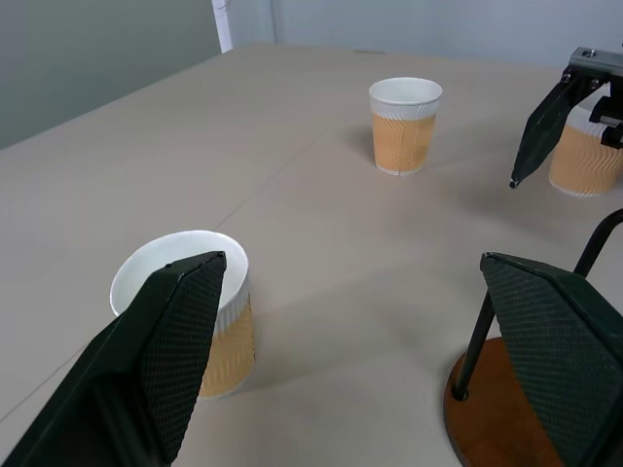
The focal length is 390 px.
The spot at pixel (52, 346) is how far from the camera?
From where the picture was taken, the spot at pixel (52, 346) is about 287 mm away.
Of the spot at pixel (113, 200) and the spot at pixel (352, 275), which has the smaller depth?
Depth-wise, of the spot at pixel (113, 200) and the spot at pixel (352, 275), the nearer is the spot at pixel (352, 275).
Depth reading at the spot at pixel (2, 238)?
By my estimate, the spot at pixel (2, 238) is 390 mm from the camera.
Camera-to-spot at pixel (403, 199) range?
The spot at pixel (403, 199) appears at a camera distance of 380 mm.
